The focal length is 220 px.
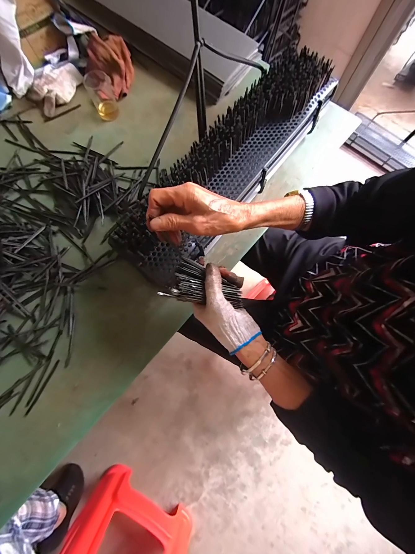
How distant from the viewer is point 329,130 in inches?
22.94

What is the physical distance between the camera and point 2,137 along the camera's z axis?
1.871 feet

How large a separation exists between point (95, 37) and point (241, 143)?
496mm

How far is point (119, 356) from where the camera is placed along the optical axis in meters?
0.438

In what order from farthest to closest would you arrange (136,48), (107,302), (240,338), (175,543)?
(175,543) → (136,48) → (107,302) → (240,338)

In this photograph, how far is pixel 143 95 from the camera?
0.634 m

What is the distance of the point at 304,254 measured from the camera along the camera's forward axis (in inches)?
20.76

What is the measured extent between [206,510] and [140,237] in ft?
3.688

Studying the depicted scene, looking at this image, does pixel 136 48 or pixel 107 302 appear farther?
pixel 136 48

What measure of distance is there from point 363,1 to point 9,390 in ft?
6.614

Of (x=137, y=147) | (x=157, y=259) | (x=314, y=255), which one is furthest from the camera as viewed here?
(x=137, y=147)

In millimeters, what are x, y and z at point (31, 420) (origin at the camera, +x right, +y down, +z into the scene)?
(-331, 269, 415)

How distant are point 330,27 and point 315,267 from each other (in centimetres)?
153.7

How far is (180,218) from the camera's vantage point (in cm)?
28.8

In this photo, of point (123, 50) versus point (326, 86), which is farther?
point (123, 50)

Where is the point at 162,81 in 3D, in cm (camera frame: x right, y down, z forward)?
(-13.1, -56.7, 64.3)

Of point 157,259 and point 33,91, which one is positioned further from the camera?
point 33,91

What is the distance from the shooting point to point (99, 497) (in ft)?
2.765

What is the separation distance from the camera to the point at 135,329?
453mm

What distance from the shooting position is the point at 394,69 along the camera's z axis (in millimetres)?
1640

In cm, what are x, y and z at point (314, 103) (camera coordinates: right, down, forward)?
(22.7, -36.8, 47.0)

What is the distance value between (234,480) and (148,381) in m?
0.530

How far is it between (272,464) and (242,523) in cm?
23.6
